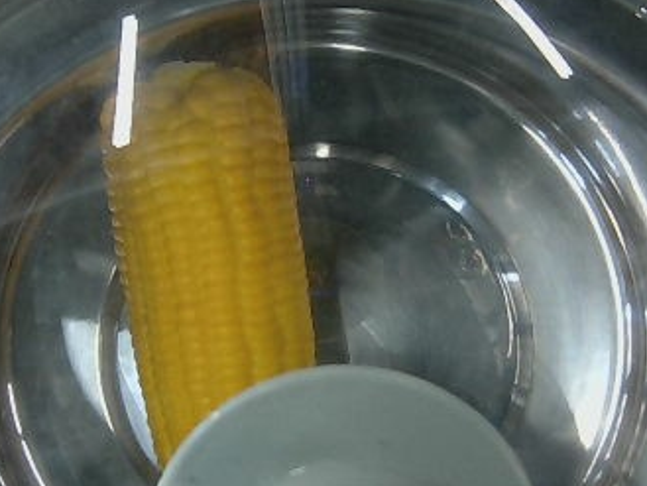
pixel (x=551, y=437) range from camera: 273 mm
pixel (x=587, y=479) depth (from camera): 261 mm
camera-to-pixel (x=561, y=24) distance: 192 mm
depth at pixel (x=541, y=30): 195 mm
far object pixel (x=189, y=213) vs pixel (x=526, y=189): pixel (x=526, y=189)
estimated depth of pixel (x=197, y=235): 226 mm
